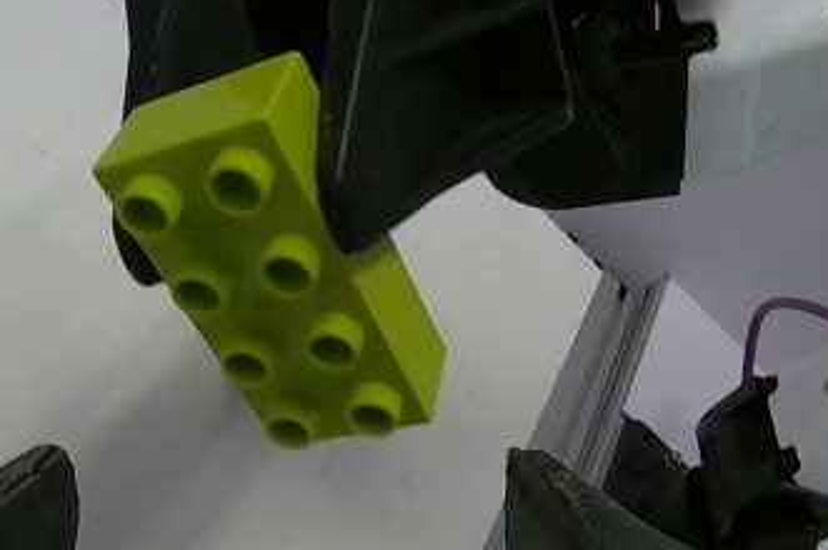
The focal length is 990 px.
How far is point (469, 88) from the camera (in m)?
0.19
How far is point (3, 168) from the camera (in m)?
0.48
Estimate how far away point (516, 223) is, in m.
0.72
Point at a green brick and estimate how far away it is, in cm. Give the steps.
Position in the image: (326, 338)
Edge pixels: (185, 90), (355, 430)
Size in pixels = √((355 - 185)² + (430 - 90)²) = 380 px
Physical size ≈ 6.2 cm
Depth = focal length · physical size / size in pixels = 990 · 6.2 / 380 = 16.2 cm
